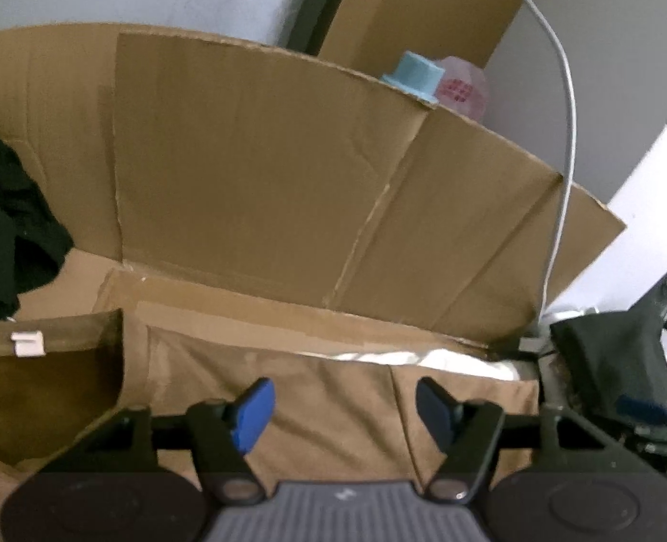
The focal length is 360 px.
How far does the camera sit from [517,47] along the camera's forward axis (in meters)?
0.400

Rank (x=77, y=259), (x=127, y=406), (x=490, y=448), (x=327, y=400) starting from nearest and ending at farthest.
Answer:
(x=490, y=448), (x=127, y=406), (x=327, y=400), (x=77, y=259)

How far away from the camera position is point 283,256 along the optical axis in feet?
1.003

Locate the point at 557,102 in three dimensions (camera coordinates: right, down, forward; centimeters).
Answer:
(26.1, -20.8, 32.9)

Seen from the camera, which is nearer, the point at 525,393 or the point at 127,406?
the point at 127,406

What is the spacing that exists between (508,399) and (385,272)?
0.168 meters

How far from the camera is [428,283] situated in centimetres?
32.9

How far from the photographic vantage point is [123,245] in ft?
0.965

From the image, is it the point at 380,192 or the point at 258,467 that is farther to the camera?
the point at 380,192

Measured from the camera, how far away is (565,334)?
0.320 meters

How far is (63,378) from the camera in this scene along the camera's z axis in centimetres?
18.5

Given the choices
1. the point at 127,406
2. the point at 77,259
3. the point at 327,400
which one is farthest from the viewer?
the point at 77,259

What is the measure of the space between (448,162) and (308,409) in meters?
0.203

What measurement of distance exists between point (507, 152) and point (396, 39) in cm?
34.1

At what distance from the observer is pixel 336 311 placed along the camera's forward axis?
35.5 centimetres

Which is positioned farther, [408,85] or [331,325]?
[331,325]

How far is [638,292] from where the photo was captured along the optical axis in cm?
36.3

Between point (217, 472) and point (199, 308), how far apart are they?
264 mm

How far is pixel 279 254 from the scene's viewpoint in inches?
11.94

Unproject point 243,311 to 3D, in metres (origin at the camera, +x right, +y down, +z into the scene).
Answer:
(-0.083, 0.037, 0.322)

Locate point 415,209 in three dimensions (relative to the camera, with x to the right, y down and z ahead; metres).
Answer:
(0.063, -0.048, 0.271)

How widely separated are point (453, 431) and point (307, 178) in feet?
0.672

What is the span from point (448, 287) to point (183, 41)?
0.303 m
